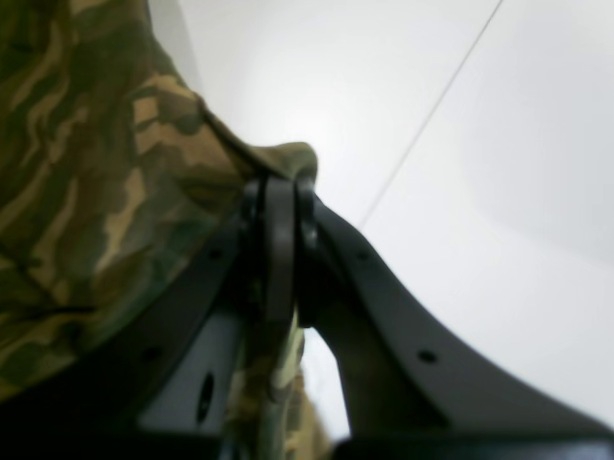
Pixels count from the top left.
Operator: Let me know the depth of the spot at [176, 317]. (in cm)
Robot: It's roughly 6 centimetres from the lens.
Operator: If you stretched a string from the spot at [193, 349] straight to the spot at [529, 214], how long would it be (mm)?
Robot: Best guess: 302 millimetres.
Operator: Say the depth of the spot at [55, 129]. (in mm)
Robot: Somewhere near 217 millimetres.
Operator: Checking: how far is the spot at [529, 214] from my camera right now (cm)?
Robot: About 29 centimetres from the camera.
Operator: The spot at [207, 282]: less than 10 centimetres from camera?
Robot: Yes.
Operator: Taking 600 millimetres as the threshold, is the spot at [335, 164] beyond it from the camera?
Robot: No.
